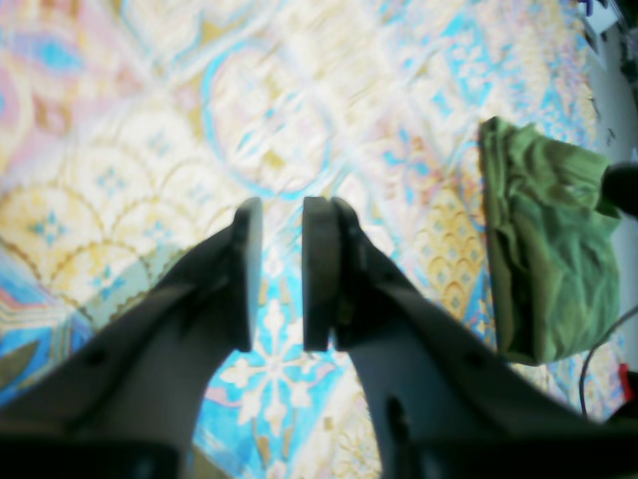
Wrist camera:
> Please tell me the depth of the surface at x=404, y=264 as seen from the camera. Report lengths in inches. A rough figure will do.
Roughly 11 inches
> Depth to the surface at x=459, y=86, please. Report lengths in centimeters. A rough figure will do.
Roughly 36 centimeters
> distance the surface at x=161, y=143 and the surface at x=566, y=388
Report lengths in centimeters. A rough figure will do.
Roughly 51 centimeters
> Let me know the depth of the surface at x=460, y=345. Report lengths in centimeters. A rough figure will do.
Roughly 7 centimeters
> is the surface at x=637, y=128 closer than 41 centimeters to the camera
No
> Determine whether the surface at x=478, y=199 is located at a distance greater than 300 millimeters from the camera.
Yes
